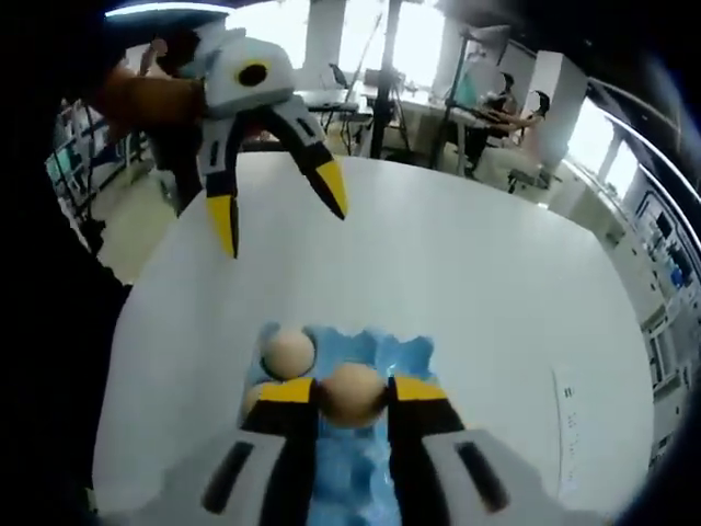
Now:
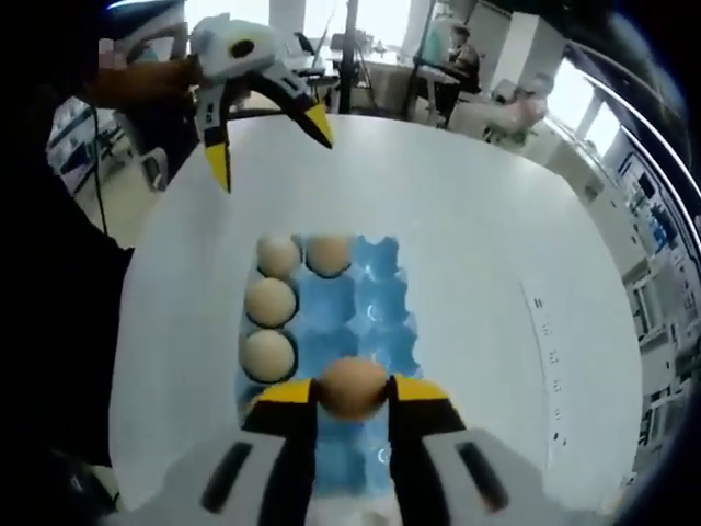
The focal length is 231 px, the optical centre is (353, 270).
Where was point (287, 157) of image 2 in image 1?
[310, 207]
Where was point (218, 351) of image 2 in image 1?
[212, 437]
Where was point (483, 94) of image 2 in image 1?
[510, 139]
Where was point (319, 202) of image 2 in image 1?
[342, 273]
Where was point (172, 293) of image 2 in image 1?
[165, 356]
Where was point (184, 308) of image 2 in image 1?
[177, 379]
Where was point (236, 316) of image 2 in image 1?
[233, 404]
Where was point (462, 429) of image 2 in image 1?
on the gripper
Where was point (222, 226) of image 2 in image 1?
[227, 287]
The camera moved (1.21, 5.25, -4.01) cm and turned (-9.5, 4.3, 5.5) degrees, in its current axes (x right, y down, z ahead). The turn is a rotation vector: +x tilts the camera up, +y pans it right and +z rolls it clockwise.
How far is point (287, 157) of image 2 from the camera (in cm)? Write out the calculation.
Match in image 1: (310, 207)
Lens distortion: too large to triangulate
Depth by eye ~ 34.2 cm
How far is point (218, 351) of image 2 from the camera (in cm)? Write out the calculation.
Match in image 1: (212, 437)
Lens distortion: too large to triangulate
Depth by eye ~ 18.2 cm
